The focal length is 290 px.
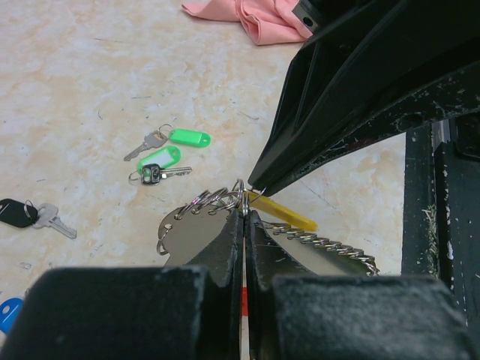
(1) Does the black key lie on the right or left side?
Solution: left
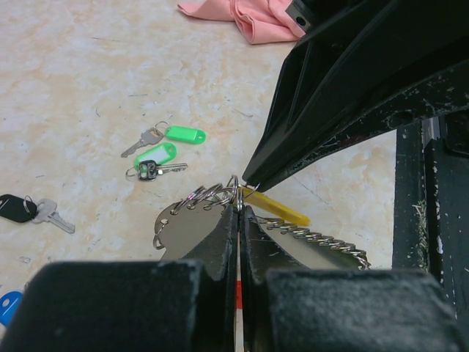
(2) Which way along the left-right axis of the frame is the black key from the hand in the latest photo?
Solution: left
